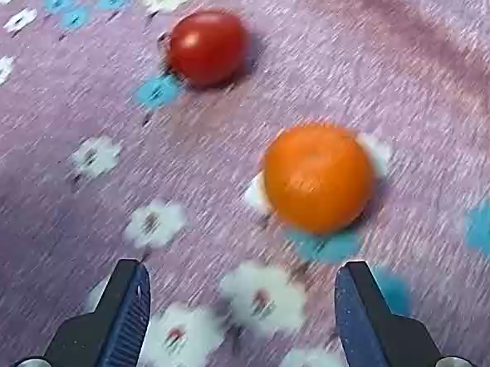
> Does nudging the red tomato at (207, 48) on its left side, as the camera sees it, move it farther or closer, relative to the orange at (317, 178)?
closer
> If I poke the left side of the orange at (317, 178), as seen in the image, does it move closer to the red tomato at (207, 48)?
no
